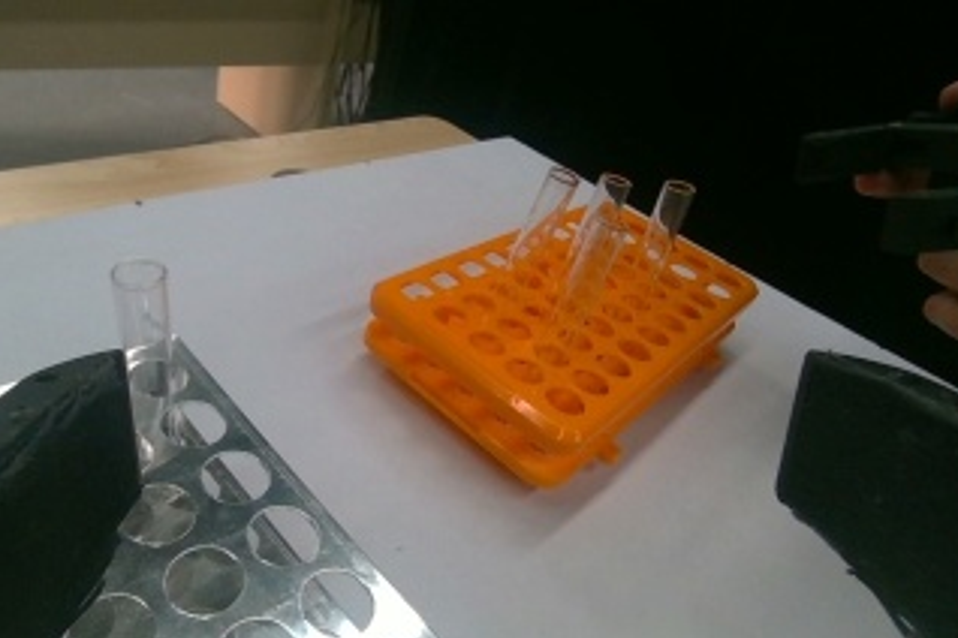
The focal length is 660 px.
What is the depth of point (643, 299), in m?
0.367
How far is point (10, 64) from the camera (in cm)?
135.4
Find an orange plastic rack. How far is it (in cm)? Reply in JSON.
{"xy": [540, 389], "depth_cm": 28.2}
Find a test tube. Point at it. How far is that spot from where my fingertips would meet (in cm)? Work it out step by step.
Where the fingertips would meet: pixel (447, 398), depth: about 11.2 cm
Test tube: pixel (604, 230), depth: about 27.3 cm
Forward = object depth - fingertip depth = 27.3 - 11.2 = 16.1 cm
Right of the fingertips: about 8.1 cm
Down from the fingertips: about -6.1 cm
Total distance = sqrt(forward^2 + right^2 + down^2) = sqrt(16.1^2 + 8.1^2 + (-6.1)^2) = 19.0 cm
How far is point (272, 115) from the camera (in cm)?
201.9
